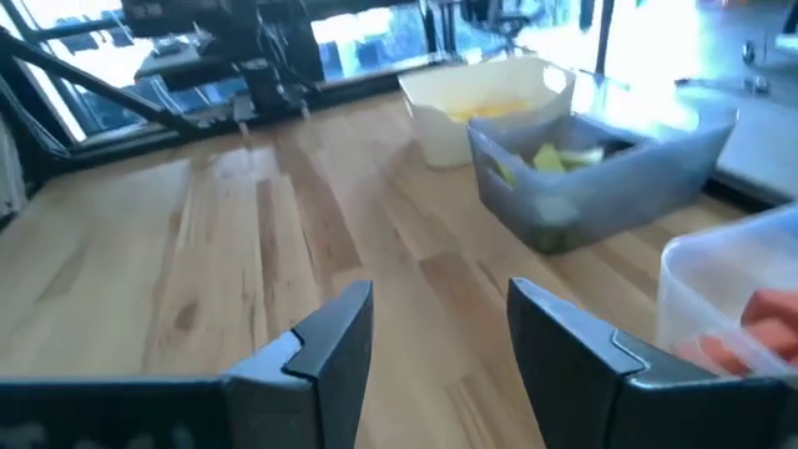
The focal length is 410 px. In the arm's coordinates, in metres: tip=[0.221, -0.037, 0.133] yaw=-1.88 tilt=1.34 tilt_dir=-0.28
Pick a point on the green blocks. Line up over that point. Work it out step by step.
Green blocks: at (557, 159)
Where the gripper would land: below the image
Gap right in the image ≈ 0.121 m
Gap up in the image ≈ 0.281 m
Image right, in the arm's axes = (cos(yaw), sin(yaw)) = (cos(-1.88), sin(-1.88)) = (-0.304, -0.953)
Image up, in the arm's axes = (-sin(yaw), cos(yaw)) = (0.953, -0.304)
Move = gap right × image right + gap up × image up = 0.121 × (-0.304, -0.953) + 0.281 × (0.953, -0.304) = (0.231, -0.201) m
Goal = tip + move = (0.221, -0.037) + (0.231, -0.201) = (0.452, -0.238) m
Distance to move = √(0.231² + (-0.201)²) = 0.306 m
Already lined up (within 0.02 m)? 0.306 ≥ 0.02, so no
